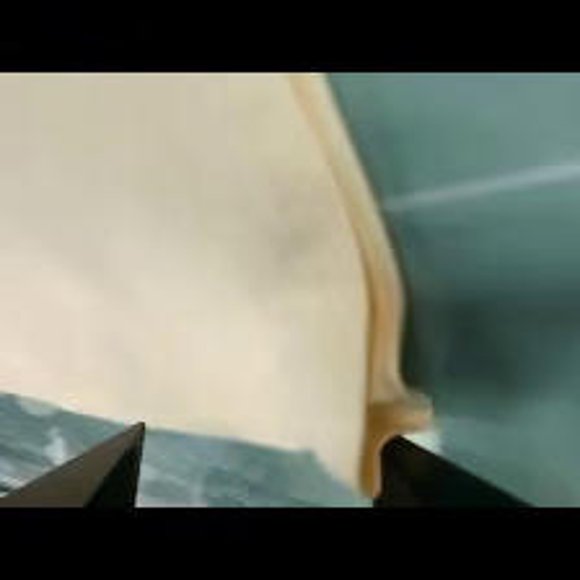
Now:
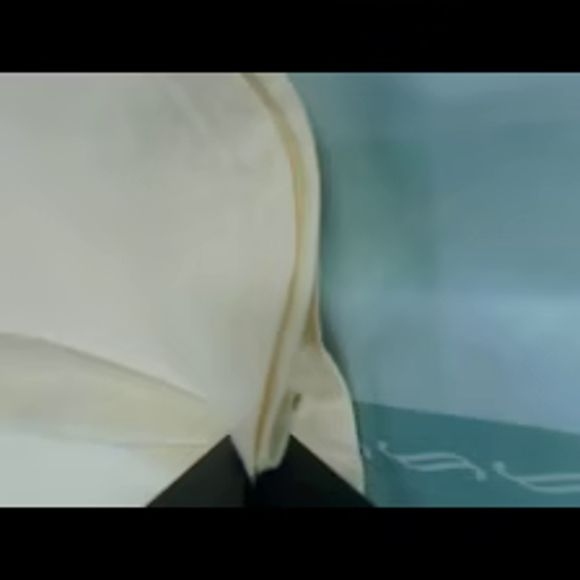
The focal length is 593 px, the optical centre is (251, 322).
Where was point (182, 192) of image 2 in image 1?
out of view
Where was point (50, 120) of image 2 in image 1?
out of view
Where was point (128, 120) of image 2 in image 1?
out of view
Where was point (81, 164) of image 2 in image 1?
out of view
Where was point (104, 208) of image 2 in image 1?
out of view
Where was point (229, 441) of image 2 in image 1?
on the gripper
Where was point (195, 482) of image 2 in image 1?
on the gripper
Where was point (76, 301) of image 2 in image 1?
out of view
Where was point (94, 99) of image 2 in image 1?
out of view
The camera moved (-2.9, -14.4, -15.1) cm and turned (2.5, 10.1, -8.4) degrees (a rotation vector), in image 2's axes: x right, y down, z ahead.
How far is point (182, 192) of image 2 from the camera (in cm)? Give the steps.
Same point in image 1: out of view, so can't triangulate
Depth ~ 18.6 cm
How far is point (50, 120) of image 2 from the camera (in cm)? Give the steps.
Same point in image 1: out of view, so can't triangulate
Depth ~ 19.1 cm
